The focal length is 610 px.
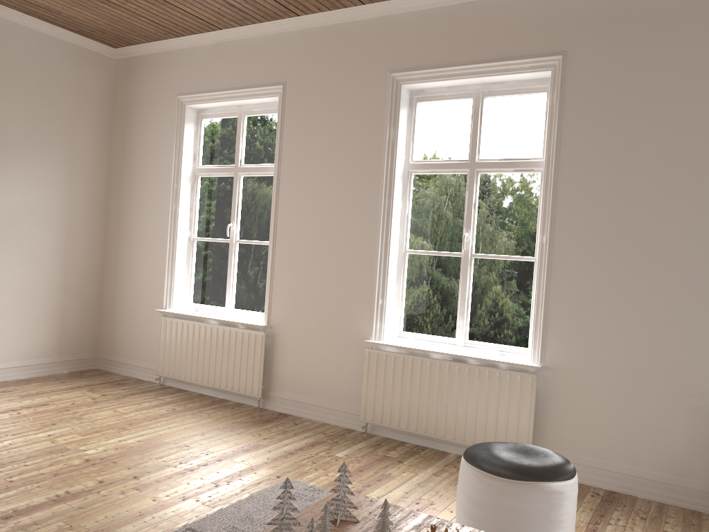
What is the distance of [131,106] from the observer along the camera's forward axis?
5847 mm

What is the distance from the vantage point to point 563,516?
2.56 metres

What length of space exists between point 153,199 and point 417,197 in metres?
2.59

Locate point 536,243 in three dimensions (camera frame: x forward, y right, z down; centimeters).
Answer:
(405, 120, -15)

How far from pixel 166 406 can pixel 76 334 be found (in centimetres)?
162

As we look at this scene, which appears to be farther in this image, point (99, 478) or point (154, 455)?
point (154, 455)

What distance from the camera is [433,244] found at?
4448 mm

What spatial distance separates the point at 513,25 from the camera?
397cm

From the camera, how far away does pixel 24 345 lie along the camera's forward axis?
5.38m

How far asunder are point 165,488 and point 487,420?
198cm

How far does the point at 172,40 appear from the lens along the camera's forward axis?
18.0 feet

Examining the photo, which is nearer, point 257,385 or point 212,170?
point 257,385

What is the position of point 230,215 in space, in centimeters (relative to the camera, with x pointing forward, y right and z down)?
(545, -110, -45)

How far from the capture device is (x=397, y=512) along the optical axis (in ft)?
7.64

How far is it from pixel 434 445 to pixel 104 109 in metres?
4.38

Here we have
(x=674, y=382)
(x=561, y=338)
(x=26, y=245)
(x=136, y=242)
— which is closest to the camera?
(x=674, y=382)

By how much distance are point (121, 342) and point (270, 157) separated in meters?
2.31

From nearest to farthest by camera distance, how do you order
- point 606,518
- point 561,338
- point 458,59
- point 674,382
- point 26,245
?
point 606,518 < point 674,382 < point 561,338 < point 458,59 < point 26,245

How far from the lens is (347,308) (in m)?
4.57

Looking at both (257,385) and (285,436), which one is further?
(257,385)

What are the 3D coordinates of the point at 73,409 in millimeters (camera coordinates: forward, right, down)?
(4506, -2061, 1054)

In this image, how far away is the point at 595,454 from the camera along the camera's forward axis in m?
3.65

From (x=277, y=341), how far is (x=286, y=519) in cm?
287
